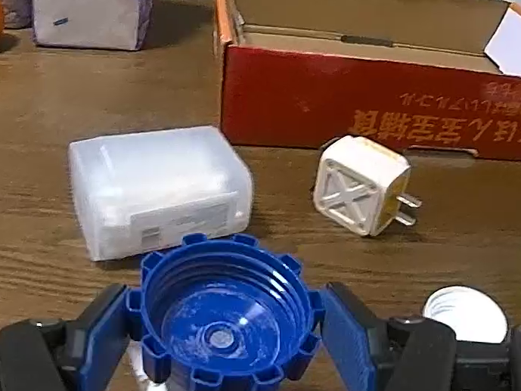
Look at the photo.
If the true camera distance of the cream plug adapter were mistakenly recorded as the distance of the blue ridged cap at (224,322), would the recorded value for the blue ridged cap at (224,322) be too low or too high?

Too high.

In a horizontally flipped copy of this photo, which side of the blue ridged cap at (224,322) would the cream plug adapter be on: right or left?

Left.

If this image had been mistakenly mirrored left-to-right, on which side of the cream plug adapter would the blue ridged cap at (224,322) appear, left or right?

Right.

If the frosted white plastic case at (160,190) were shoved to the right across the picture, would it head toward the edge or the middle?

The middle.

